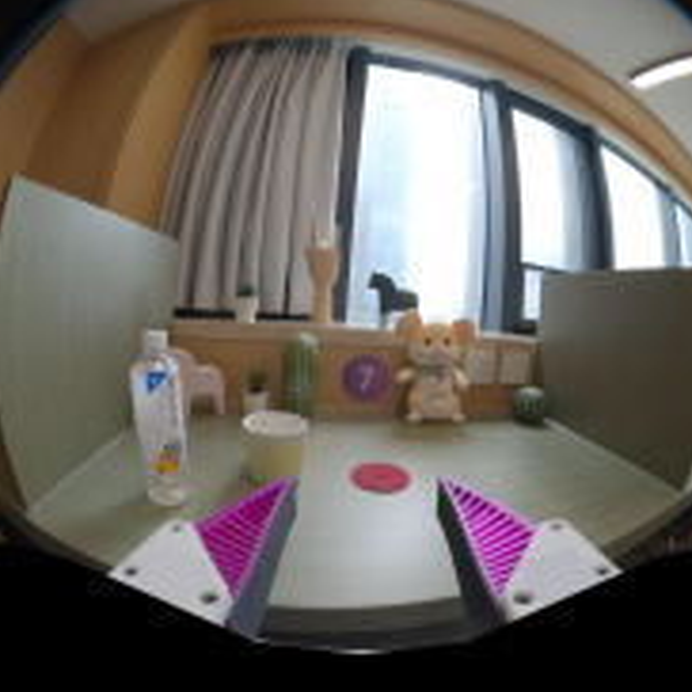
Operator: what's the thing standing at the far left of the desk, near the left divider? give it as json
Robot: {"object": "bottle"}
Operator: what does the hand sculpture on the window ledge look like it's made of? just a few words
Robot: looks like wood
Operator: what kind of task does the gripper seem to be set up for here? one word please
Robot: manipulation
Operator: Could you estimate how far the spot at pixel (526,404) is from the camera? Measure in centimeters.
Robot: It's 73.2 cm away.
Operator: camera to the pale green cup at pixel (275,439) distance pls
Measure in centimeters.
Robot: Depth: 41.7 cm.
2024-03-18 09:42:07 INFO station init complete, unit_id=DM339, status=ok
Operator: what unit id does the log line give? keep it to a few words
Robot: it's DM339
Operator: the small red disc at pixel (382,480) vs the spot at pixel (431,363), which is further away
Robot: The spot at pixel (431,363) is further away.
